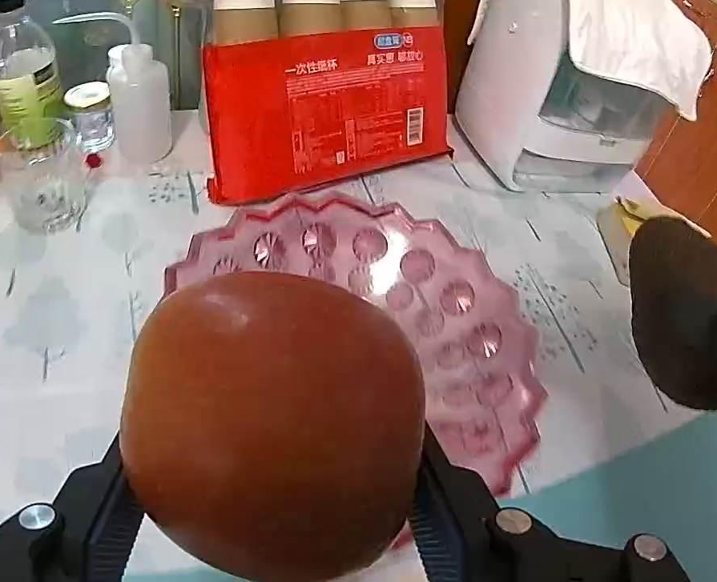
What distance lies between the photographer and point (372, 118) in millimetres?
483

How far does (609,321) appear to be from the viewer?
19.55 inches

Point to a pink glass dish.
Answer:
(473, 333)

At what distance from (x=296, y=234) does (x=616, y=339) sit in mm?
357

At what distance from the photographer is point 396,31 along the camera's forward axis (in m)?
0.452

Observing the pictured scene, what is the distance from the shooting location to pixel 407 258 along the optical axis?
418mm

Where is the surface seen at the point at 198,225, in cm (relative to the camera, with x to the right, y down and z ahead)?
(-15.1, -6.3, 44.9)

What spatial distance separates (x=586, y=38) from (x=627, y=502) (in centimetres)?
42.5

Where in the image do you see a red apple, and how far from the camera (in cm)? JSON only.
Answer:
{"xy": [271, 420], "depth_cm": 7.5}

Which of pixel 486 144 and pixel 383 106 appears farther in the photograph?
pixel 486 144

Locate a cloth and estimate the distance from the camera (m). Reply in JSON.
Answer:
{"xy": [635, 23], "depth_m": 0.420}

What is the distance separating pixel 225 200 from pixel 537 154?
35.8cm

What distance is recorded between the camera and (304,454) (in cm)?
7.6

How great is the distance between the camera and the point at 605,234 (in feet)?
1.892

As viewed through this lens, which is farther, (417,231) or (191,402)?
(417,231)

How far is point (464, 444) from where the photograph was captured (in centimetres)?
33.1

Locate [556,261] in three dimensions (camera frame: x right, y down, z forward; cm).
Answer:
(22.8, -3.4, 53.3)

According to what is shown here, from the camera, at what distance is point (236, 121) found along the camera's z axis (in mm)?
409

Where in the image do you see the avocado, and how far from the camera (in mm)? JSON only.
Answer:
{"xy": [681, 307], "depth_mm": 149}
